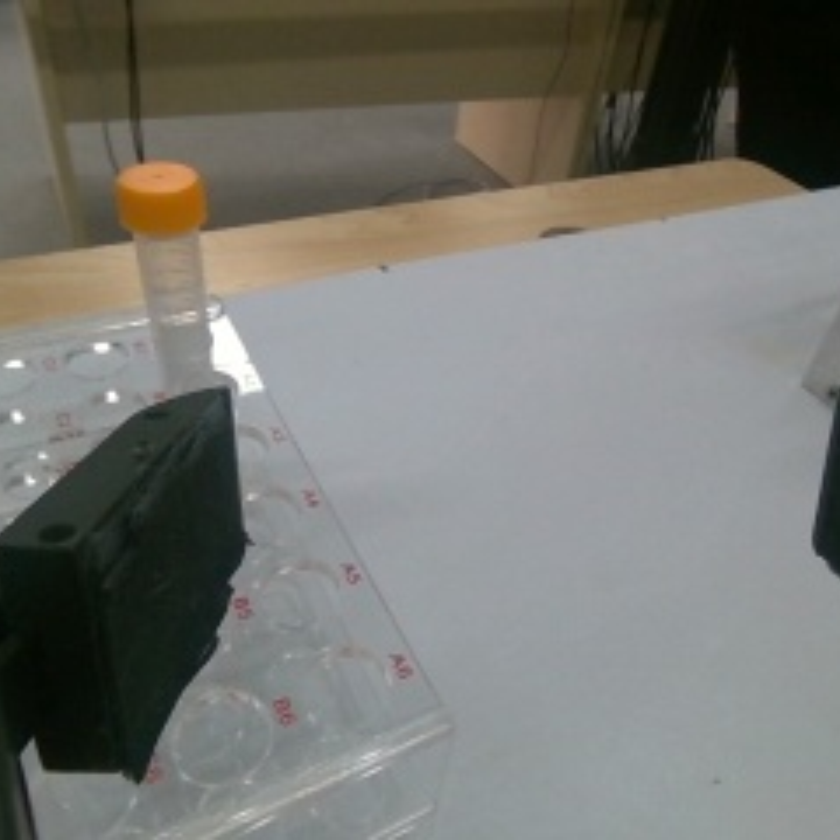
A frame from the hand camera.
[INFO] required jaw opening for the orange cap seen at [159, 187]: 0.021 m
[INFO] viewer distance to the orange cap seen at [159, 187]: 0.184 m
